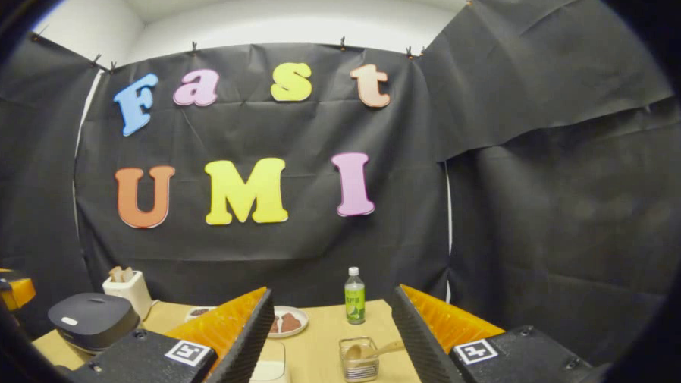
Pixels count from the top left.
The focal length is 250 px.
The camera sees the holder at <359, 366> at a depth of 36.9 centimetres.
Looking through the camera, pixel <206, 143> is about 92.9 centimetres away.
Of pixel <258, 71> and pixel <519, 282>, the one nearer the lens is pixel <519, 282>.
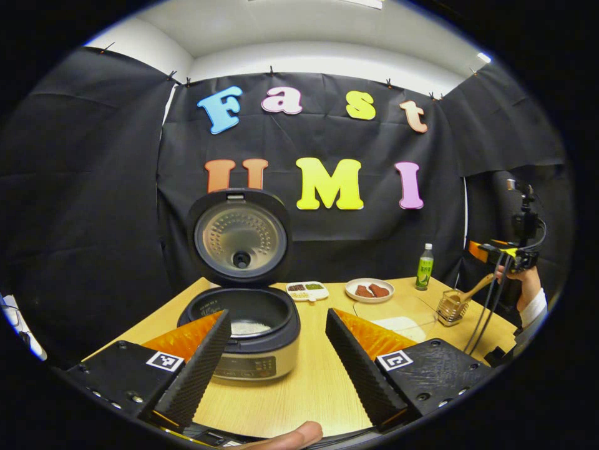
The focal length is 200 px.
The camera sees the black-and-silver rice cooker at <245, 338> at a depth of 24.7 centimetres.
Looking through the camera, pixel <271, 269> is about 42.8 centimetres away.
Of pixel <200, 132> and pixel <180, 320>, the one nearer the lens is pixel <180, 320>.
